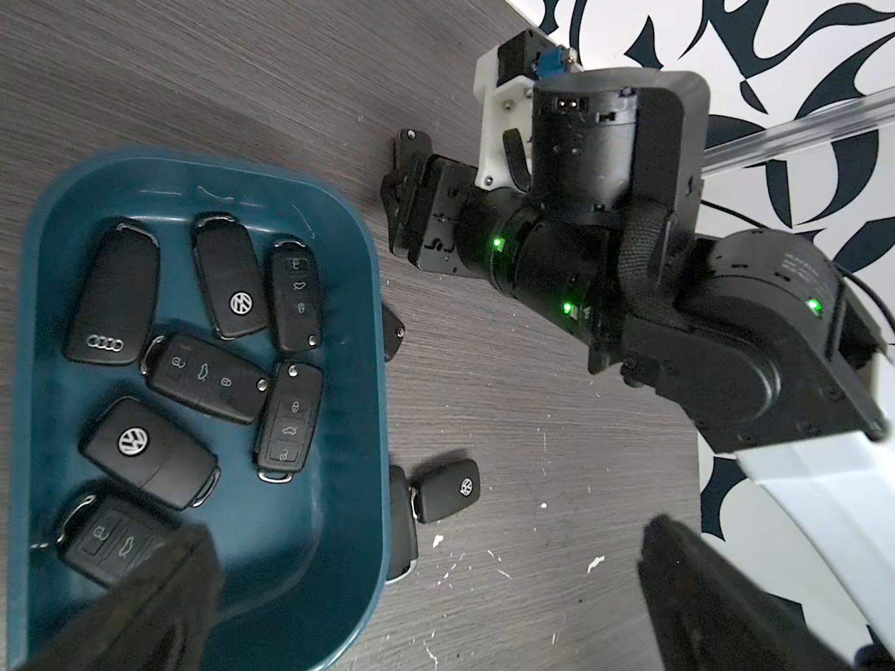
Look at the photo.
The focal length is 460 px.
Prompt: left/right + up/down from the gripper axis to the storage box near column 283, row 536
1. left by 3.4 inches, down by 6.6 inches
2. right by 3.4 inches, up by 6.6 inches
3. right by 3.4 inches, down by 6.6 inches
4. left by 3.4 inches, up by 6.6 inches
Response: 1

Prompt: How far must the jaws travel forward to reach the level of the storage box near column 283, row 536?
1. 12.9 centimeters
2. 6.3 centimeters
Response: 1

